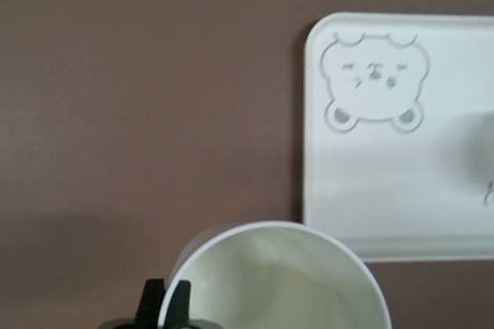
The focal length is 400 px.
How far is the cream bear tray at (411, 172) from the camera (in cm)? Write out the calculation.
Physical span ≈ 22.4 cm
Opposite edges: (411, 16), (411, 260)
Span in the image = 260 − 16 = 244 px
Depth = focal length × physical span ÷ span in the image = 400 × 22.4 ÷ 244 = 36.7 cm
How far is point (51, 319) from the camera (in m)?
0.354
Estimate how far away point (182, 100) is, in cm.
35.5
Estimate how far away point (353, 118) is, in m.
0.363
